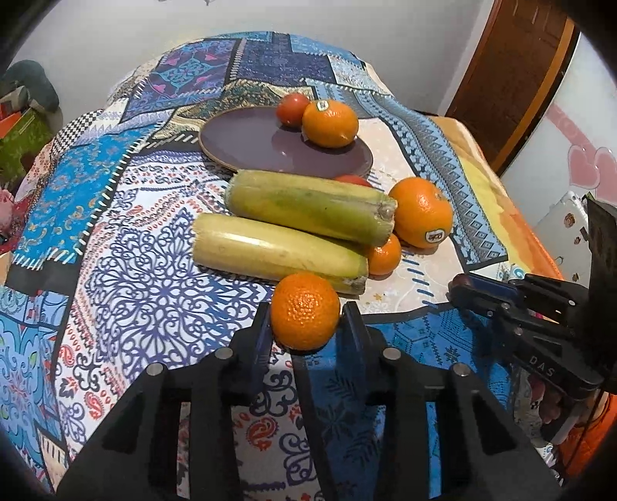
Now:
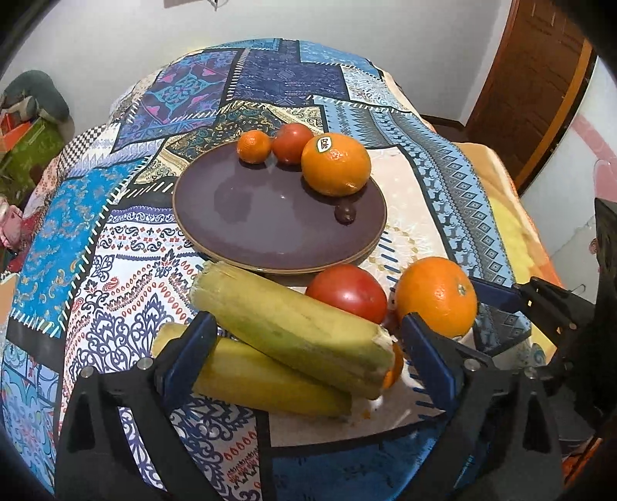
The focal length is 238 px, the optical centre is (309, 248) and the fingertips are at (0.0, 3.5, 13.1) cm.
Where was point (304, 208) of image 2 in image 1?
[306, 154]
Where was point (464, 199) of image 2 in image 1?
[436, 154]
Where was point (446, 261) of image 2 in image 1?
[424, 181]
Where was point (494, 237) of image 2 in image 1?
[464, 183]
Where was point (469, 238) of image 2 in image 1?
[441, 181]
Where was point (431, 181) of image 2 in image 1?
[407, 141]
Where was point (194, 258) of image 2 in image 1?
[219, 182]
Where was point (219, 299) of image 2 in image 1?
[255, 185]
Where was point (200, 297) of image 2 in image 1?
[237, 189]
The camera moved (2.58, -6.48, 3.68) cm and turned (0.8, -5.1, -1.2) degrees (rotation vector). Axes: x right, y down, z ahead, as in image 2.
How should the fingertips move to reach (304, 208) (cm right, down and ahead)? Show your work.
Same point in image 1: (306, 154)
Lens distortion: too large to triangulate
Estimated depth ≈ 21.3 cm
Right of the camera = (x − centre x) × depth / focal length = (304 − 309) × 21.3 / 238 = -0.4 cm
Down from the camera = (y − centre y) × depth / focal length = (208 − 248) × 21.3 / 238 = -3.6 cm
From the fingertips = (right, down, depth) − fingertips = (-0.4, -3.6, 21.3) − (0.0, 3.5, 13.1) = (-0.4, -7.1, 8.2) cm
Between the fingers? no
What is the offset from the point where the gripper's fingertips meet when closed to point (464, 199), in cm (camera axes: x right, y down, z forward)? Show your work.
Same point in image 1: (436, 154)
Lens distortion: too large to triangulate
Estimated depth ≈ 22.0 cm
Right of the camera ≈ 17.3 cm
Down from the camera ≈ -5.5 cm
From the fingertips = (right, down, depth) − fingertips = (17.3, -5.5, 22.0) − (0.0, 3.5, 13.1) = (17.3, -9.0, 8.9) cm
Between the fingers? no
